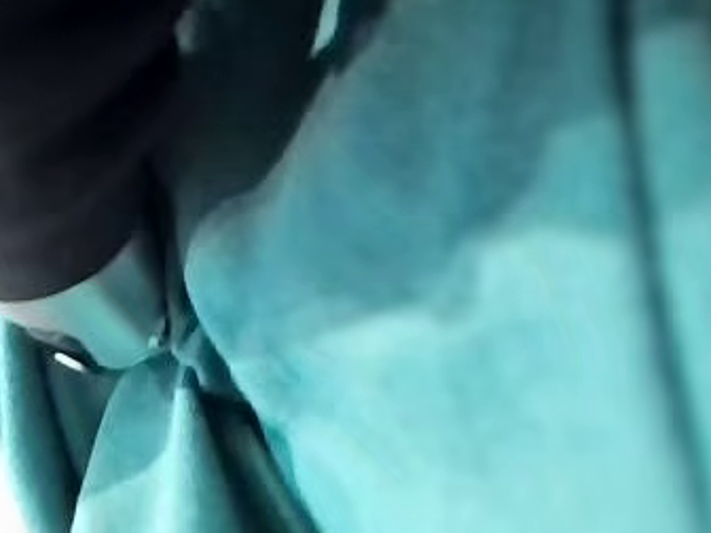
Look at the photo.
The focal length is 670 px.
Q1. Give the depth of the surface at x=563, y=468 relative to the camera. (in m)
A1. about 0.082 m

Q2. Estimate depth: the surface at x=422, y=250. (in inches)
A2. about 3.5 in

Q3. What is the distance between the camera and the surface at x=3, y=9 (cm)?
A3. about 6.5 cm

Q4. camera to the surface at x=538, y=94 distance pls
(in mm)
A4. about 81 mm

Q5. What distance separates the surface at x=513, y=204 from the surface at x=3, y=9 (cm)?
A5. about 6.2 cm

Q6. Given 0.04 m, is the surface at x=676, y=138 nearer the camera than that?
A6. no

